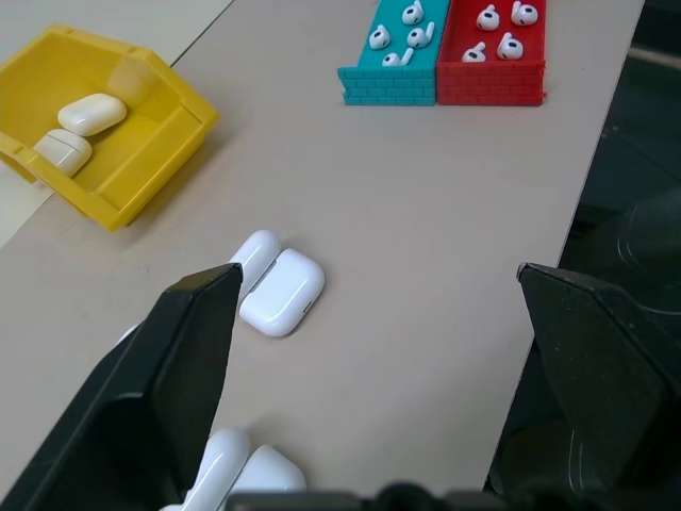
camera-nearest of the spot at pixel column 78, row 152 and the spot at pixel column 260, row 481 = spot at pixel column 260, row 481
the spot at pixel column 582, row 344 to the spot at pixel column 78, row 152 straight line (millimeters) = 385
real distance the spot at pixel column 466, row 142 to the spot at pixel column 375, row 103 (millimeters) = 79
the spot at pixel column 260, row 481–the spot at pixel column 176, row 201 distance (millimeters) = 208
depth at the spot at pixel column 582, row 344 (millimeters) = 78
